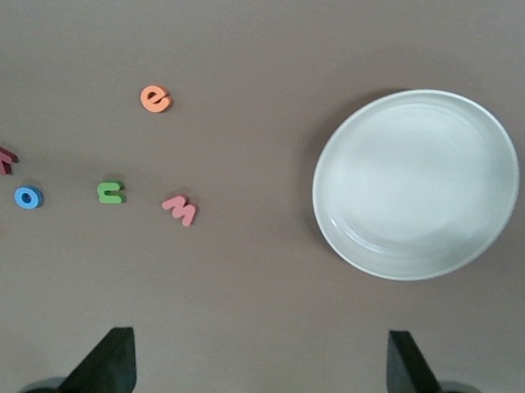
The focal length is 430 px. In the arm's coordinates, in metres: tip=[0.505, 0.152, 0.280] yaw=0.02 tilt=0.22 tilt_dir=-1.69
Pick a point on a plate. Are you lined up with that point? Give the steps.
Plate: at (417, 175)
Spot straight below the gripper: (287, 149)
Error right in the picture ~ 0.131 m
Error up in the picture ~ -0.027 m
Picture right, in the arm's axes = (cos(yaw), sin(yaw)) = (cos(0.02), sin(0.02)) = (1.000, 0.020)
Picture up, in the arm's axes = (-sin(yaw), cos(yaw)) = (-0.020, 1.000)
Move = error right * picture right + error up * picture up = 0.131 * (1.000, 0.020) + (-0.027) * (-0.020, 1.000) = (0.132, -0.024) m
Goal = tip + move = (0.505, 0.152) + (0.132, -0.024) = (0.637, 0.128) m
Distance to move = sqrt(0.132**2 + (-0.024)**2) = 0.134 m
Lined up (within 0.02 m)? 0.134 >= 0.02, so no
